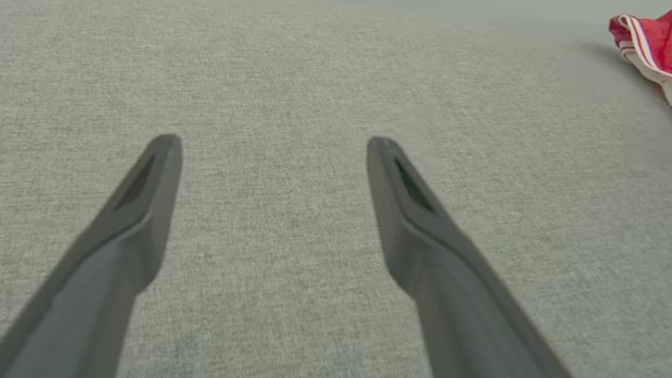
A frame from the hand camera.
Compared with the spot at (610, 232), is the spot at (431, 275) closer to the camera?

Yes.

What's the depth of the spot at (15, 300) in this frame, in inches? No need to be exact. Reply in plain English.

It's about 5 inches away.

Which is nearer to the camera, would you say: the spot at (397, 228) or the spot at (614, 57)? Reply in plain English.

The closer one is the spot at (397, 228).

Please compute the straight-line distance between the spot at (614, 57) and the spot at (610, 232). In inches, please. No need to be exact. Reply in plain English.

They're about 10 inches apart.

Depth reading at the spot at (152, 97), in inches? No need to be exact. Reply in plain English.

About 9 inches from the camera.

Taking 23 inches as the threshold, is the spot at (213, 84) beyond it from the camera?

No.

Estimate, in the real 3D scene, the distance from the spot at (152, 97) to the spot at (431, 275). In inches, please. No need to be exact. Reply in plain English.

About 7 inches apart.

